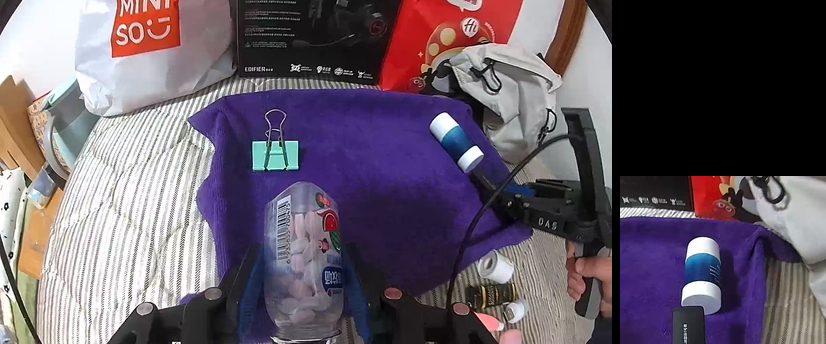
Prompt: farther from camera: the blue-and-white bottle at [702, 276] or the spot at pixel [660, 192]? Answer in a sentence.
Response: I think the spot at pixel [660, 192].

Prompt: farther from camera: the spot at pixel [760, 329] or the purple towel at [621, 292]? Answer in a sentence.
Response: I think the purple towel at [621, 292].

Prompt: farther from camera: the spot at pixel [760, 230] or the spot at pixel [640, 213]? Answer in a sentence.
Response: I think the spot at pixel [640, 213].

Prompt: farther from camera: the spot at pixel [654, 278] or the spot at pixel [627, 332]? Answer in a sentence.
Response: I think the spot at pixel [654, 278].

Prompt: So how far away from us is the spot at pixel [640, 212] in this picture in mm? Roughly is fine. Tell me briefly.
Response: About 324 millimetres.

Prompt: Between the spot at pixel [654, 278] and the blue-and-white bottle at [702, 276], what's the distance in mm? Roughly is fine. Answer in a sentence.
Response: I'd say 71 millimetres.

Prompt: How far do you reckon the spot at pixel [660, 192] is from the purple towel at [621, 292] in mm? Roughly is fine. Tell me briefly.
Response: Just about 181 millimetres.

